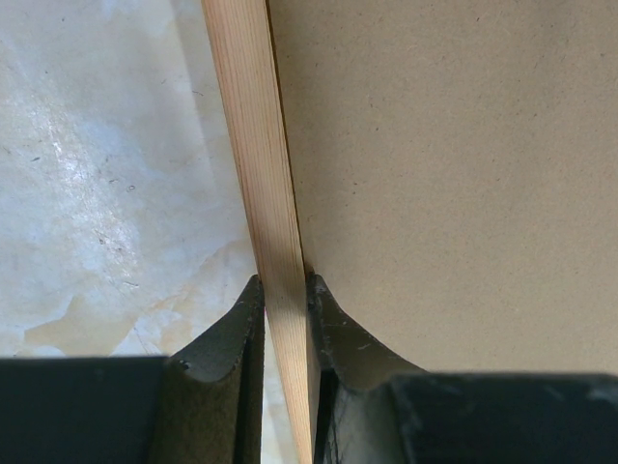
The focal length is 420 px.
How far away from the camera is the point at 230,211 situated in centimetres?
14.4

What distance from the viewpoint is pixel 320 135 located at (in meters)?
0.138

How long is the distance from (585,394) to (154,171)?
0.126 m

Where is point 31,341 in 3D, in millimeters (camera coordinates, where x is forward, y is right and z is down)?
(154, -107, 42)

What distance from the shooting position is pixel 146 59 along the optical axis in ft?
0.379

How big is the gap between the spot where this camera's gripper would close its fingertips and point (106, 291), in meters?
0.067

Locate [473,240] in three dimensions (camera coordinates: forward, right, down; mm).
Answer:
(169, 65, 3)

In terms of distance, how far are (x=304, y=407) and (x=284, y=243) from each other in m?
0.086

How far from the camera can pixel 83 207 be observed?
0.133 meters

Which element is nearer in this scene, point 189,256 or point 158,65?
point 158,65

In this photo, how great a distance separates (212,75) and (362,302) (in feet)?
0.345

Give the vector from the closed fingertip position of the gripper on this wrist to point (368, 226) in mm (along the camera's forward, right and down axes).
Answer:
(9, 30, -21)

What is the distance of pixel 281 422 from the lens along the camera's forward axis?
0.648 feet

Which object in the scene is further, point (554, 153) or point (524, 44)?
point (554, 153)

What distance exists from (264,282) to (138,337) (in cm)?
5.7

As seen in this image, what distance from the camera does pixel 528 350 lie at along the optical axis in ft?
0.664

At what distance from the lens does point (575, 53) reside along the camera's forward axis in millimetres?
143

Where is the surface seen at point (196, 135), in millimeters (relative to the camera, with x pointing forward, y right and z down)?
(129, -35, -30)

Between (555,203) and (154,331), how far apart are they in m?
0.166

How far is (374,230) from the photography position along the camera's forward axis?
0.522 feet

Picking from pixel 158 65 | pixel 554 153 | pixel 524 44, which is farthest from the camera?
pixel 554 153

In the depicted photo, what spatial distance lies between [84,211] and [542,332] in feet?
0.659

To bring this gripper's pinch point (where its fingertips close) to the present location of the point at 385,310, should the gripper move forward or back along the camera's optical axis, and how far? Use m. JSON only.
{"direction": "forward", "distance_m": 0.031}

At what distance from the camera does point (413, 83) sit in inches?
5.37

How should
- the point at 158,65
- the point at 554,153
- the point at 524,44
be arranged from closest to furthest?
the point at 158,65
the point at 524,44
the point at 554,153

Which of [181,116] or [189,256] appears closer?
[181,116]

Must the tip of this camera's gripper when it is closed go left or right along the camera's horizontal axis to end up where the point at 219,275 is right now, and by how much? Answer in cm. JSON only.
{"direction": "left", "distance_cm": 2.6}
